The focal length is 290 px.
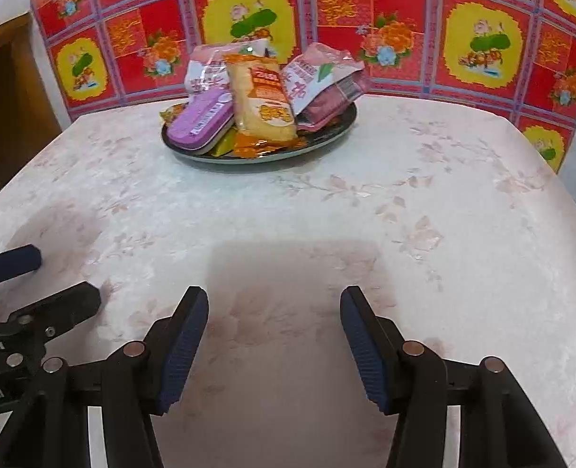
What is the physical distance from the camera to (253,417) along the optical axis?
0.097 metres

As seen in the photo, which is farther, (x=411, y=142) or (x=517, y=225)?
(x=411, y=142)

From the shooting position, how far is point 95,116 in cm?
34.8

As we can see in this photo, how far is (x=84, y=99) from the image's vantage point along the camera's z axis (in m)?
0.367

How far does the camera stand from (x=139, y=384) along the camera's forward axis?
2.51 inches

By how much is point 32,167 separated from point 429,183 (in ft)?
1.459

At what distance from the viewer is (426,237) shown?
0.151 metres

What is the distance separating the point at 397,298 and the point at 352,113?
0.530 ft

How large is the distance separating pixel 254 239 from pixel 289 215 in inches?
1.06

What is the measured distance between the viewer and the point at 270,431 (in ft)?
0.306

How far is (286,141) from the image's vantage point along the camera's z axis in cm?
18.3

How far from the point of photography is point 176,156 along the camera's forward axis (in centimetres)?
23.0

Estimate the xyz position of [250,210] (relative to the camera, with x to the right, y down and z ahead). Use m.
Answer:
(-0.023, -0.014, 0.177)

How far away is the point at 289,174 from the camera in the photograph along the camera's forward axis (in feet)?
0.651

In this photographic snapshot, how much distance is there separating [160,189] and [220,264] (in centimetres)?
9.1

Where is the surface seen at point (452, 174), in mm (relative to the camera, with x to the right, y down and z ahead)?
(120, -41, 185)

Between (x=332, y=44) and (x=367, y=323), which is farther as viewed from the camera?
(x=332, y=44)

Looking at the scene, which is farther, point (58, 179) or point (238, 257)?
point (58, 179)

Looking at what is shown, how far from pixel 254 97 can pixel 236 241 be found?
0.095m

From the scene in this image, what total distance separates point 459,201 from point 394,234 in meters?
0.058

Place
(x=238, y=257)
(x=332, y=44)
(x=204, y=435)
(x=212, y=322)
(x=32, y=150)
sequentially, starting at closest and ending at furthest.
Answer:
(x=204, y=435)
(x=212, y=322)
(x=238, y=257)
(x=332, y=44)
(x=32, y=150)

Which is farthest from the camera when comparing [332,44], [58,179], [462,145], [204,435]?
[332,44]

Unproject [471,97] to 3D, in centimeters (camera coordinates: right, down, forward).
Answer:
(24.0, -17.1, 29.1)
